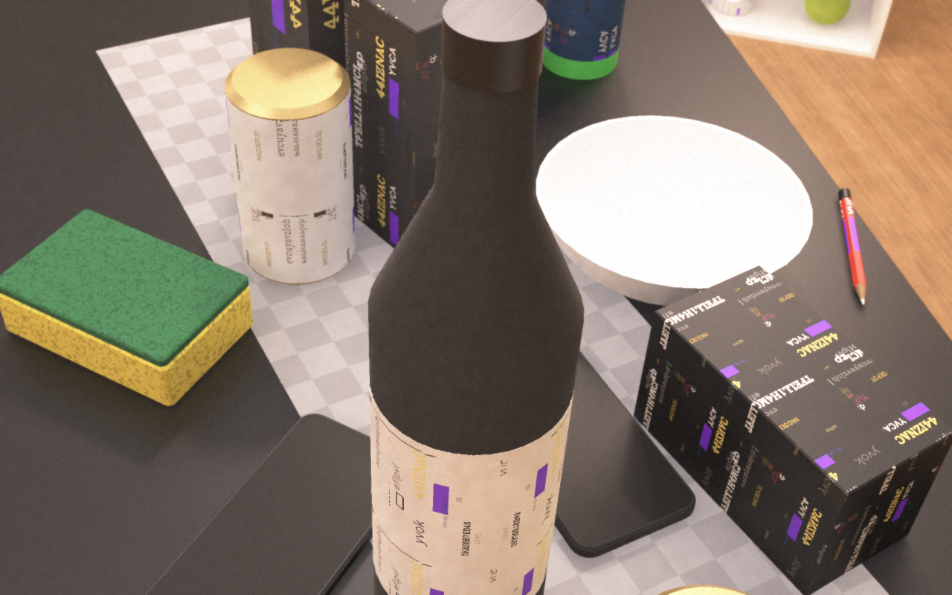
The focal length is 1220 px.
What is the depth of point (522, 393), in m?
0.407
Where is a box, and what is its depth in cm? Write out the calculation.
Pixel: (788, 426)
Endpoints: (677, 301), (902, 538)
Apparent span = √((902 − 677)² + (538 − 301)²) = 327 px
True span ≈ 15.5 cm
Distance = focal length × true span / apparent span = 1220 × 15.5 / 327 = 57.8 cm
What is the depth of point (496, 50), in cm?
33.9
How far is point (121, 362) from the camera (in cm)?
62.5
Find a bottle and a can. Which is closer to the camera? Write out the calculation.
Bottle: pixel (474, 335), depth ≈ 39.3 cm
Can: pixel (292, 163), depth ≈ 64.0 cm
Compare the depths: 39.3 < 64.0
Answer: bottle
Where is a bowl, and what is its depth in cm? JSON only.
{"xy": [670, 206], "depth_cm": 76.3}
